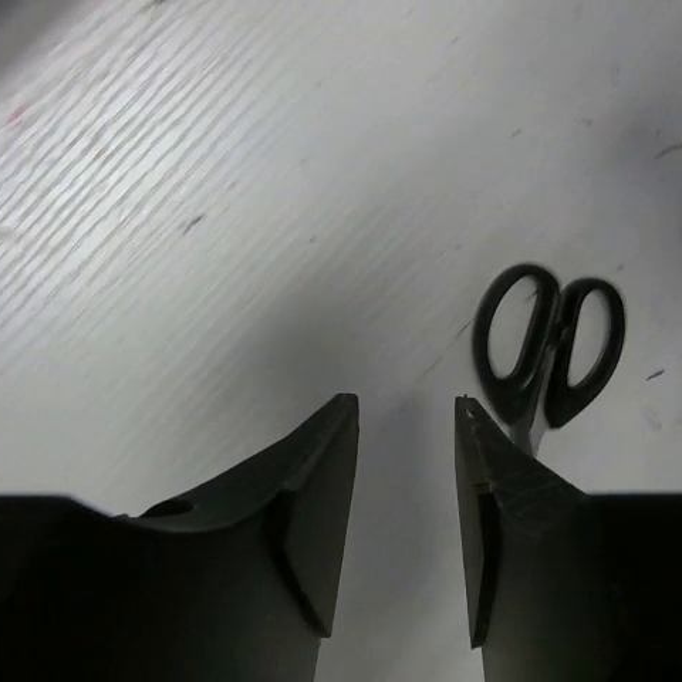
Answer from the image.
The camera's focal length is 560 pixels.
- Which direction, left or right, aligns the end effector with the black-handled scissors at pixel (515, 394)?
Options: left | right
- right
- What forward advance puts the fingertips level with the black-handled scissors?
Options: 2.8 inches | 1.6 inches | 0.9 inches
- 1.6 inches
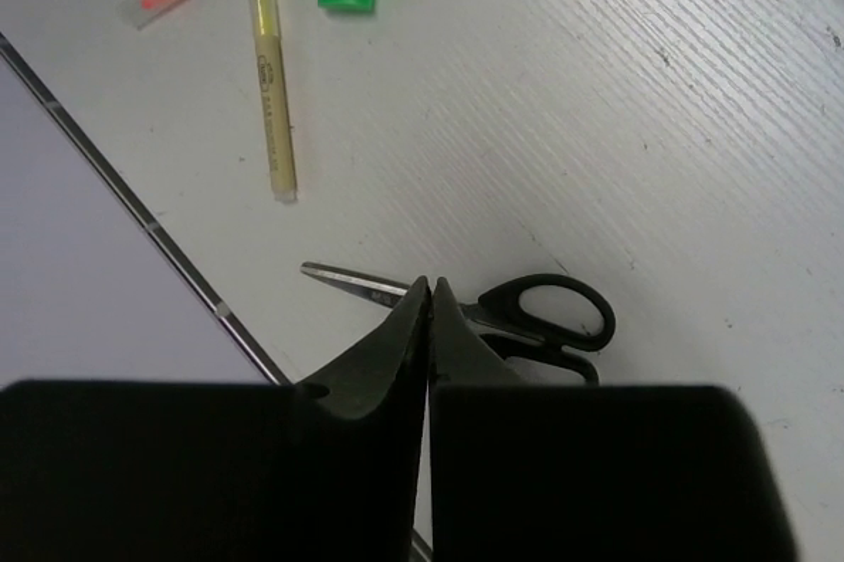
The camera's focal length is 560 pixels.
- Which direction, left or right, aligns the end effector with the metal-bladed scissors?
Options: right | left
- right
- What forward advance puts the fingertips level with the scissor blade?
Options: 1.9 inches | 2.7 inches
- 2.7 inches
